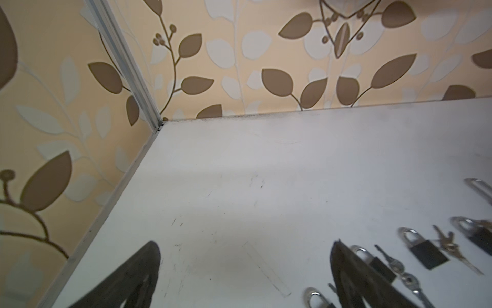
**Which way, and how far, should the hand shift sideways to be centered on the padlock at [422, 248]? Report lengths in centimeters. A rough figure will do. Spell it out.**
Right: twenty-six centimetres

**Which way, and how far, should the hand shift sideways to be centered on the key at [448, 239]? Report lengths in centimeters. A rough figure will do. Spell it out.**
Right: thirty-one centimetres

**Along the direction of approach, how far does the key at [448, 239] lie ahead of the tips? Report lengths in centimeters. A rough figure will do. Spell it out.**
Eleven centimetres

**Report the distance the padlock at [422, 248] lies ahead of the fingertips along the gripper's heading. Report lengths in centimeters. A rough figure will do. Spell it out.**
Ten centimetres

